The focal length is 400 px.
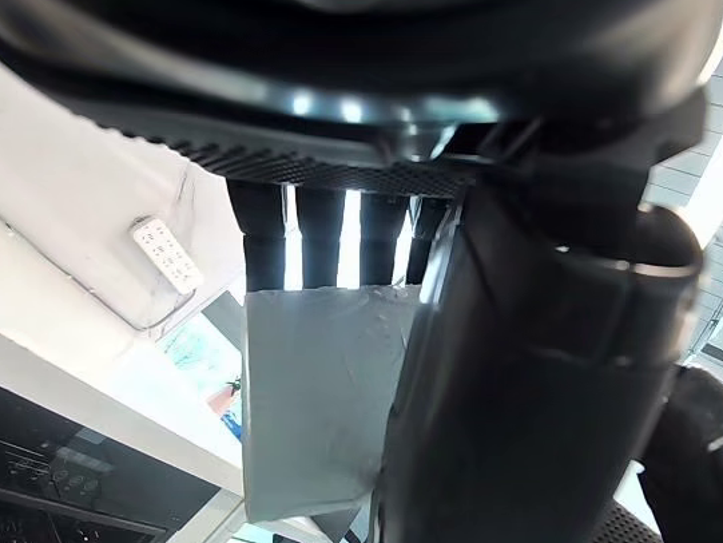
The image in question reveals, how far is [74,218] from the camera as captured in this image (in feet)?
2.639

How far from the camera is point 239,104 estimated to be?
0.171ft

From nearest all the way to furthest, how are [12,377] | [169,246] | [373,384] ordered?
[373,384]
[12,377]
[169,246]

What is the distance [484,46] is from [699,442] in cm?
15.8

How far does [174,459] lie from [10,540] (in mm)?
187

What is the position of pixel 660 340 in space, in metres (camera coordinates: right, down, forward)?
(0.036, 0.008, 0.047)

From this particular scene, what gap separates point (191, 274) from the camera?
1.078m

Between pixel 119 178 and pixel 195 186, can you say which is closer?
pixel 119 178

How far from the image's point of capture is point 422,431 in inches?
2.60

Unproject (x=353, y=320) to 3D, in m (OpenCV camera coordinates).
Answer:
(-0.002, 0.013, 0.112)

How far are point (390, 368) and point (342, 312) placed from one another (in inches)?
0.80

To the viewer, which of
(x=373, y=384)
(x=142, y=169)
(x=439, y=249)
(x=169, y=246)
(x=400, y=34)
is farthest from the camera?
(x=169, y=246)

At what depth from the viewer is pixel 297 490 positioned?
101 millimetres

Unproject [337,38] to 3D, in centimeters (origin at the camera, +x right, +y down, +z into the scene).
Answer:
(-0.3, -2.6, 4.5)

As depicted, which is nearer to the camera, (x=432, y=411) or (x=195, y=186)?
(x=432, y=411)

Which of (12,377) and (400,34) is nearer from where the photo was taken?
(400,34)

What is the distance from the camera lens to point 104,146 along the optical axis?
0.787m

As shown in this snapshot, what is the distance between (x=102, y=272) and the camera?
0.892m

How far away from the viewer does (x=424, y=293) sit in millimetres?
72

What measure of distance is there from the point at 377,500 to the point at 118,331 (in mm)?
841

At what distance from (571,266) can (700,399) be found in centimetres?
13.8

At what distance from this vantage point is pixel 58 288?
69.0cm
